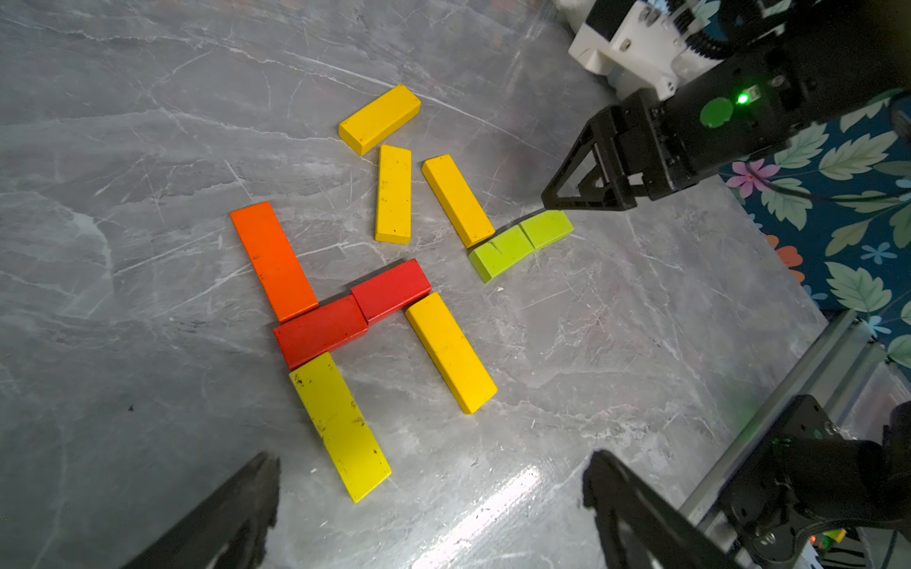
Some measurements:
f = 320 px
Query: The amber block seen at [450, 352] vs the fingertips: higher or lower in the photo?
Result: higher
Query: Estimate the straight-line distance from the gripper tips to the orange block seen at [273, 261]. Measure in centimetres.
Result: 19.9
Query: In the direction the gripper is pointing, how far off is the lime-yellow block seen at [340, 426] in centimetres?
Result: 8.8
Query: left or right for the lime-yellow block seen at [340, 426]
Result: left
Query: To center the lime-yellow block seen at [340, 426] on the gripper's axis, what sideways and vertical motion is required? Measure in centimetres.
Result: 6.7 to the left; 8.6 down
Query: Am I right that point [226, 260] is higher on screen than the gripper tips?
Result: yes
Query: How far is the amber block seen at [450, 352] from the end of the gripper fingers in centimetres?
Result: 15.7
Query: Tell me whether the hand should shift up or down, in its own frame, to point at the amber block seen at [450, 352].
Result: down
